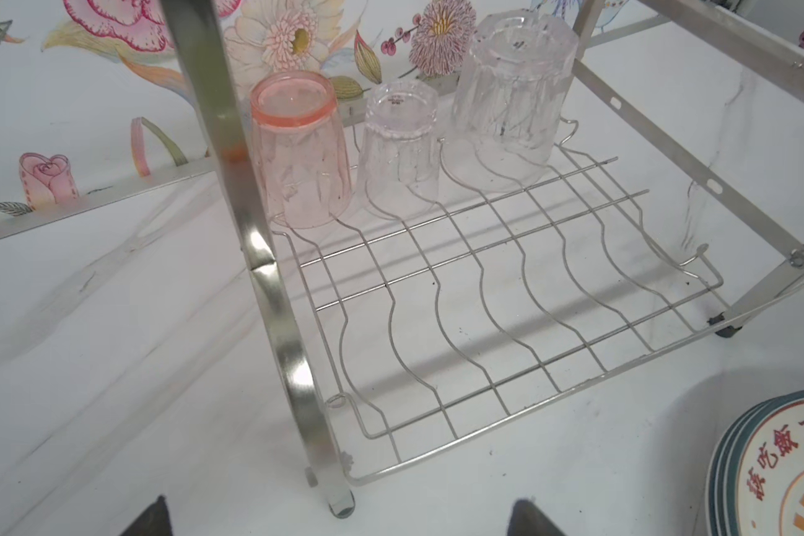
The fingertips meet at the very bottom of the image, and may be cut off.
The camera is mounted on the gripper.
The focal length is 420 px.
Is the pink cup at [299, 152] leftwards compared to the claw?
Yes.
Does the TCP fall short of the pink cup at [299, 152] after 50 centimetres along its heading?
No.
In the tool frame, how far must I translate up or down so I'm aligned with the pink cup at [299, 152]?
Up by 4.2 centimetres.
